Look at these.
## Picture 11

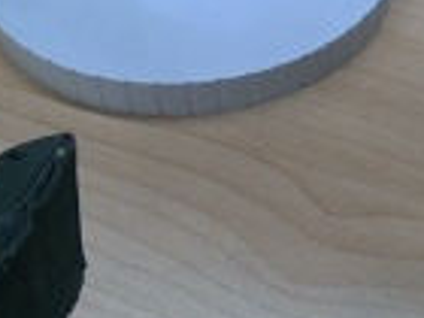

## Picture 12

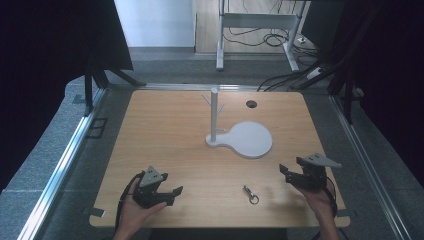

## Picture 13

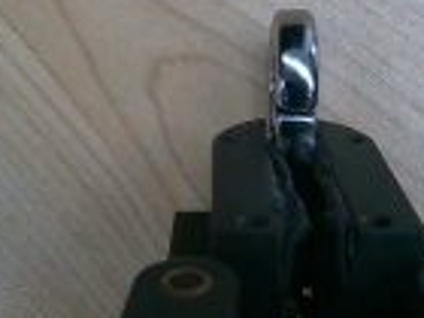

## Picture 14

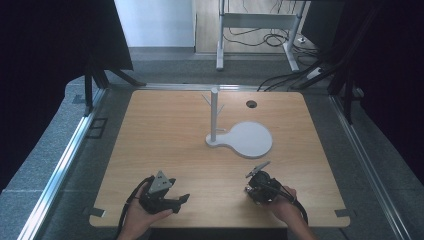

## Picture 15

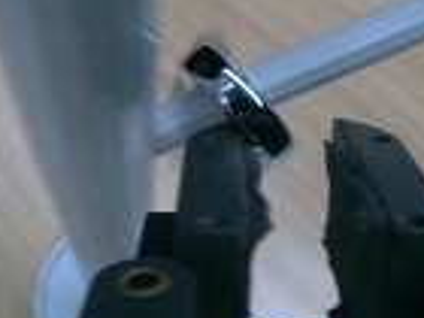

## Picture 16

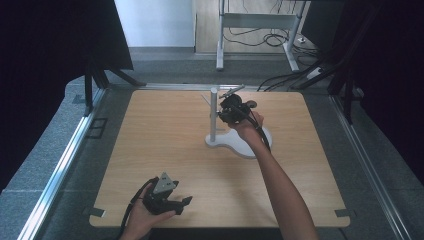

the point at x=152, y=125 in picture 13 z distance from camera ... 11.4 centimeters.
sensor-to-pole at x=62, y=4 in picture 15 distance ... 6.4 centimeters.
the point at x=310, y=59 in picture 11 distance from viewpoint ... 22.2 centimeters.
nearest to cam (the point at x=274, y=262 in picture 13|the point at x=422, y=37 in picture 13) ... The point at x=274, y=262 in picture 13.
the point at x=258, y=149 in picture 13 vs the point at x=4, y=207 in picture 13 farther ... The point at x=4, y=207 in picture 13.
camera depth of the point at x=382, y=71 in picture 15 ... 28.1 centimeters.
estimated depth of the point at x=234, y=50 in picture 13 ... 11.4 centimeters.
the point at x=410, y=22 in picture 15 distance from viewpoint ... 9.5 centimeters.
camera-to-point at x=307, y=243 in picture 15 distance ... 24.8 centimeters.
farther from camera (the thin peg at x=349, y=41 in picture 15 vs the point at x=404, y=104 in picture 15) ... The point at x=404, y=104 in picture 15.
